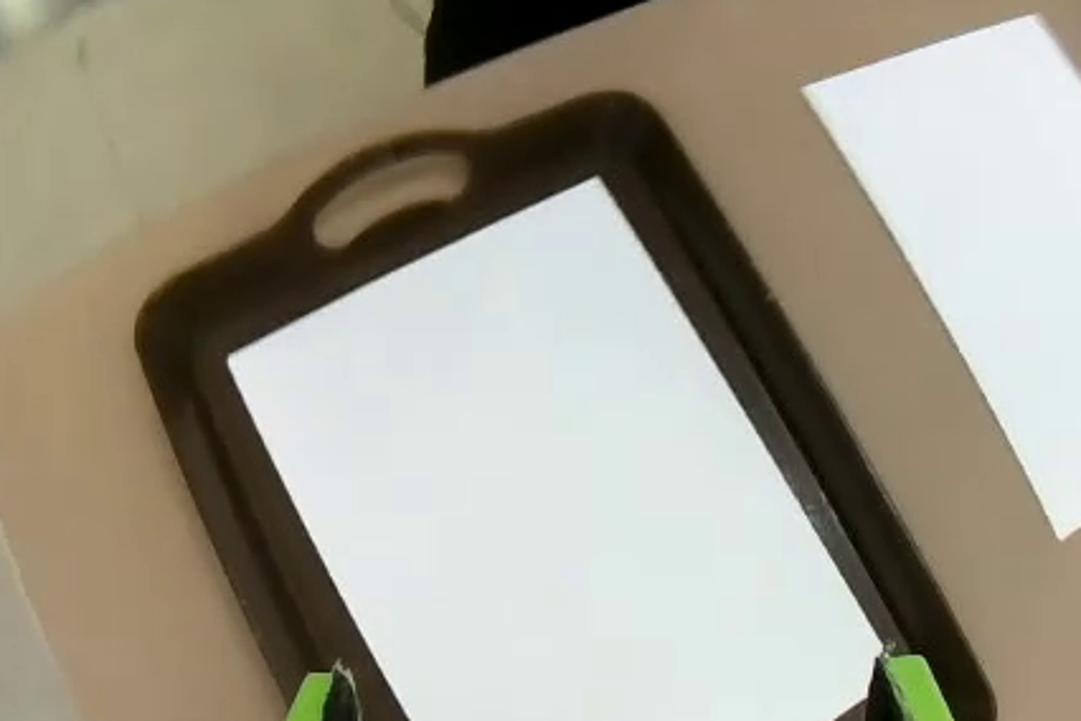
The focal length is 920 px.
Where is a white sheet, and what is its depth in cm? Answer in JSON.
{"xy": [602, 608], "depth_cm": 42.0}
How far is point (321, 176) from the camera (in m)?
0.43
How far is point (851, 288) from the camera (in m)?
0.48
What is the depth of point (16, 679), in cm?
118.7
